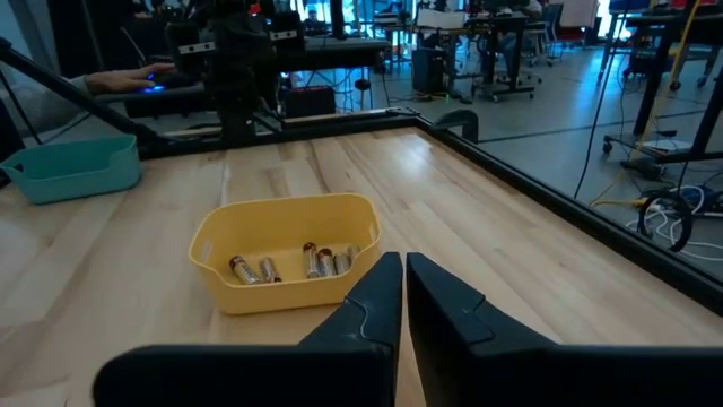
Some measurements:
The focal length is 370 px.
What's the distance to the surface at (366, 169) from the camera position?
~58.3 centimeters
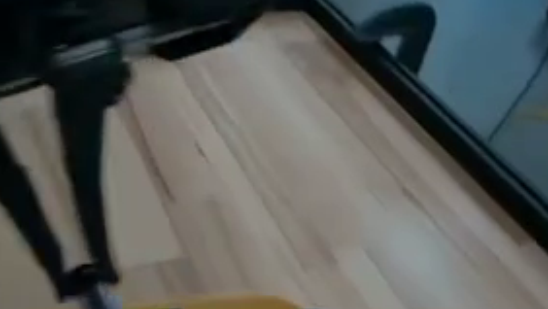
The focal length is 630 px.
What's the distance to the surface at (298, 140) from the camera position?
~51.4 centimeters
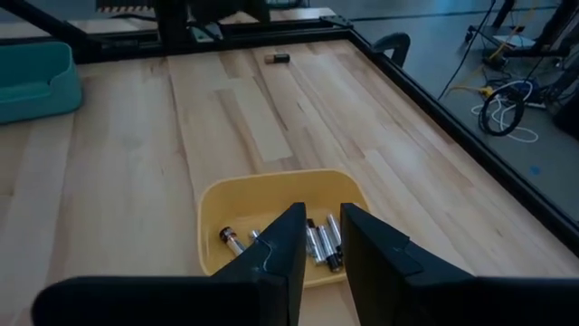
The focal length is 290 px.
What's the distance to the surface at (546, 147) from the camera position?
~180.6 centimeters
